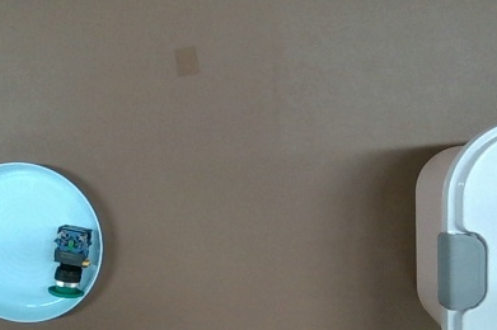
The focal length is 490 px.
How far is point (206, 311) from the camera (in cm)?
58.2
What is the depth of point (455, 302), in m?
0.42
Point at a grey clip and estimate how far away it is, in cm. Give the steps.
Location: (463, 276)
Endpoints: (462, 232), (462, 311)
Span in the image = 311 - 232 = 79 px
Real span: about 6.8 cm
Distance = focal length * real span / span in the image = 490 * 6.8 / 79 = 42.2 cm
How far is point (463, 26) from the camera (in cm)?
52.0
